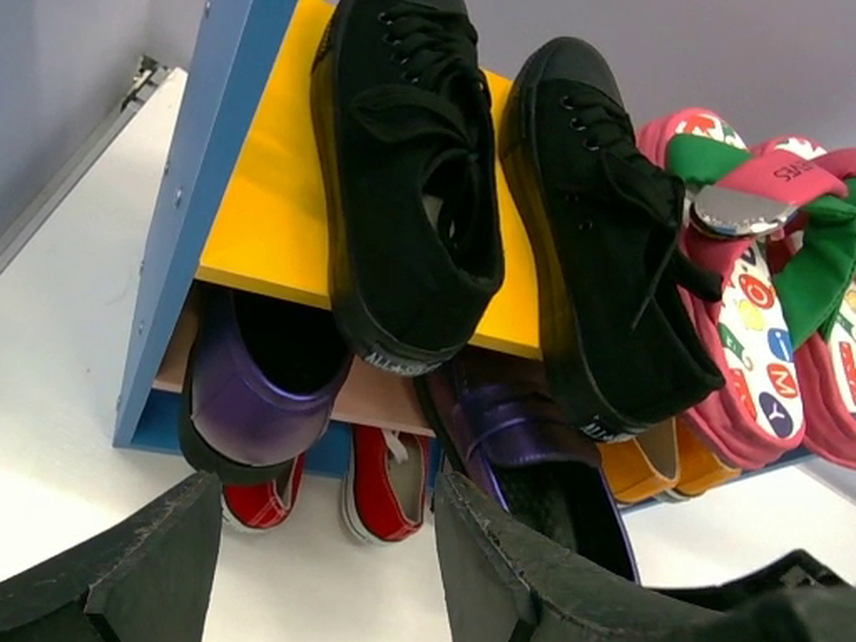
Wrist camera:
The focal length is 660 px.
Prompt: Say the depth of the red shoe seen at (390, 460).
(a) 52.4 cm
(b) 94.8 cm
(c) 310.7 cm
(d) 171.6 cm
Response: a

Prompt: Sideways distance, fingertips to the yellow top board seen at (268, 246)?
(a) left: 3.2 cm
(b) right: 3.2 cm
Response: a

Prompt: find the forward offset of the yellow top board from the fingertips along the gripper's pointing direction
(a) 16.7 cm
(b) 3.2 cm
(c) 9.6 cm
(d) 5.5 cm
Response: a

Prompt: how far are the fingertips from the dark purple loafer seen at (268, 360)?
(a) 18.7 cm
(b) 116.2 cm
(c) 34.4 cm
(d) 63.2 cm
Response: a

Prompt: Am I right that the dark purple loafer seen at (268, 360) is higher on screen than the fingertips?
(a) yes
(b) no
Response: a

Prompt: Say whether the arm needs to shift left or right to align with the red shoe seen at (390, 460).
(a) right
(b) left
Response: a

